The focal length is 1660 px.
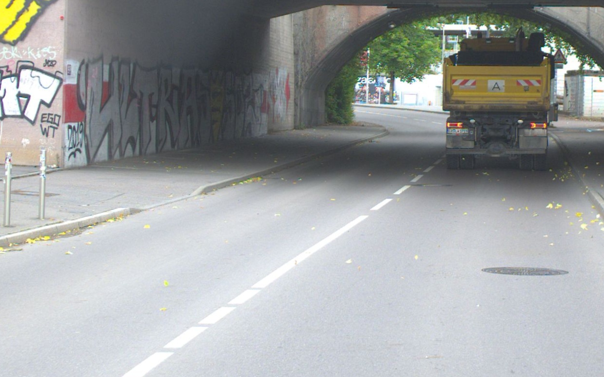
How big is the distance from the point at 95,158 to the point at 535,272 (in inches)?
789

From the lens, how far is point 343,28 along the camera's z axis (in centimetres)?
6996

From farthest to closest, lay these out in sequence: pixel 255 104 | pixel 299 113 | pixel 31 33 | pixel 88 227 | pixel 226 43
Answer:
pixel 299 113 → pixel 255 104 → pixel 226 43 → pixel 31 33 → pixel 88 227

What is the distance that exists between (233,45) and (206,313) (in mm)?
38463

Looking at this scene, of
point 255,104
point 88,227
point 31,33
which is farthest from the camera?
point 255,104

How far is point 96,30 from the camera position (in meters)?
35.2

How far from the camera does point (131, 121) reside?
38531 millimetres

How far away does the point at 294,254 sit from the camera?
18.3 meters

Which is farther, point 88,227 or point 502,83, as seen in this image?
point 502,83

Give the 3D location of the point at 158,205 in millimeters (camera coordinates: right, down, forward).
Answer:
(-2283, 276, 26606)

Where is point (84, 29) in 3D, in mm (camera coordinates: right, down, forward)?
(-4463, -3240, 34251)

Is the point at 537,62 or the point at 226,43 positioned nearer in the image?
the point at 537,62

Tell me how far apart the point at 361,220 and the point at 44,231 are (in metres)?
5.35

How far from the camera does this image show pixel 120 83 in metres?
37.4

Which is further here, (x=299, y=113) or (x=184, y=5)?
(x=299, y=113)

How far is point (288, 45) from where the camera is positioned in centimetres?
6382

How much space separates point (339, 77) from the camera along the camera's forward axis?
249 ft

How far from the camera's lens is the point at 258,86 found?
183 feet

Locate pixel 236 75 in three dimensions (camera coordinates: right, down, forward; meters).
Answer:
(-2.03, -3.49, 51.66)

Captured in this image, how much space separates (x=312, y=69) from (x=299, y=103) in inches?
150

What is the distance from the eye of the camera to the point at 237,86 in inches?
2039

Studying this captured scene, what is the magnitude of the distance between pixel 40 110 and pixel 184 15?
9931mm

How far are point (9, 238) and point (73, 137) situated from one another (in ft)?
50.7
